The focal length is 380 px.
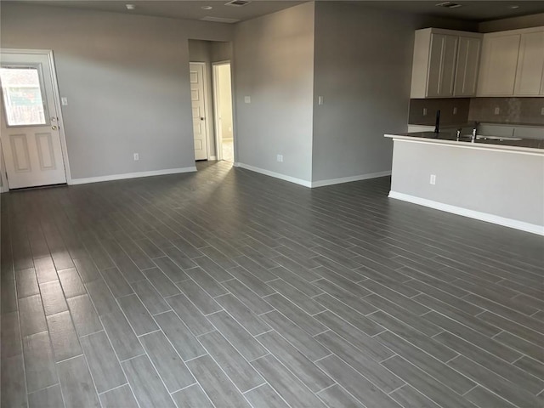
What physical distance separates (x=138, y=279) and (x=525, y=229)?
4.02 metres

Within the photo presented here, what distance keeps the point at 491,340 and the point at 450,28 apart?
6.61m

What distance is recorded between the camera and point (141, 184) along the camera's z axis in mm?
6469

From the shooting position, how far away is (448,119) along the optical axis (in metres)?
7.65

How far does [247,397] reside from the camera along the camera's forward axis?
75.7 inches

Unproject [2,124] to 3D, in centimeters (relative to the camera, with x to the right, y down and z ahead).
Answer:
(-407, -120, 579)

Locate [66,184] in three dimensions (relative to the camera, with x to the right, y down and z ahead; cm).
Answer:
(-344, -33, 643)

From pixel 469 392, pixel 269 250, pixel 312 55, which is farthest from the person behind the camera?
pixel 312 55

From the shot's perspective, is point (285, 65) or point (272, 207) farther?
point (285, 65)

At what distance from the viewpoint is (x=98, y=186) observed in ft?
20.8

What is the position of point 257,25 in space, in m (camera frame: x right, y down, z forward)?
(-0.26, -3.11, 6.68)

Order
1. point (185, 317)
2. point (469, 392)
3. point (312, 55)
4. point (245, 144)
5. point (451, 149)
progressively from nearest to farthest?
point (469, 392) → point (185, 317) → point (451, 149) → point (312, 55) → point (245, 144)

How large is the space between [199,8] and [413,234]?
14.8 ft

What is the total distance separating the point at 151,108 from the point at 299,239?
14.1ft

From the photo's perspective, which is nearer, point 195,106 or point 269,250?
point 269,250

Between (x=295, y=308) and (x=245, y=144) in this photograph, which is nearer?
(x=295, y=308)

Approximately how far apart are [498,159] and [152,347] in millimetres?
4062

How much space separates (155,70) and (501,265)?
19.9 ft

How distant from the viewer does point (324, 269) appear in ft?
10.9

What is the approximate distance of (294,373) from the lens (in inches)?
81.9

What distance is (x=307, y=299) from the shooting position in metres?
2.83

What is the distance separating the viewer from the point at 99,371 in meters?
2.11

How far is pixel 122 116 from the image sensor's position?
262 inches
